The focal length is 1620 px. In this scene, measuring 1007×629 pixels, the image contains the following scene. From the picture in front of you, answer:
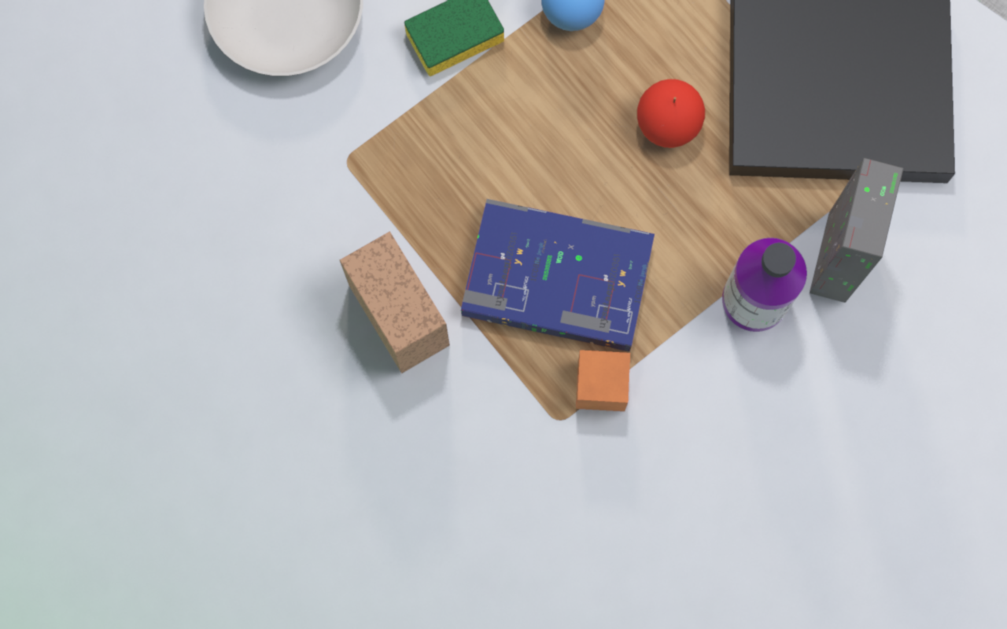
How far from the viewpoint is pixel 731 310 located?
5.300 ft

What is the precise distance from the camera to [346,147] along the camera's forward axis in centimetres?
168.6

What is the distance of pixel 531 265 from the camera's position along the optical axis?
5.340 feet

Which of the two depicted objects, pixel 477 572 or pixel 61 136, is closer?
pixel 477 572

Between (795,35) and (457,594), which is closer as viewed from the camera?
(457,594)

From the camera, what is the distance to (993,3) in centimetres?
253.3

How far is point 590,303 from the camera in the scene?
63.70 inches

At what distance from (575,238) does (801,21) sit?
33.3 cm

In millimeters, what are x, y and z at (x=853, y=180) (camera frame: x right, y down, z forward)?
(331, -127, 1528)

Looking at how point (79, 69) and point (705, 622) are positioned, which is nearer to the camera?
point (705, 622)

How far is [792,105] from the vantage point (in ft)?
5.448

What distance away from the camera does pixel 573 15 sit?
1.664 meters

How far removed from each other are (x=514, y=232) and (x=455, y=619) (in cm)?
38.9

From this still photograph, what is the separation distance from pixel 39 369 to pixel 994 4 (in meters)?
1.624

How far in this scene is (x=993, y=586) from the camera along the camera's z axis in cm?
157.5

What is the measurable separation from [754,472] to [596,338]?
0.670 feet

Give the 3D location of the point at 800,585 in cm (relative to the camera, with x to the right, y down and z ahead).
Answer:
(28.9, 26.4, 157.6)
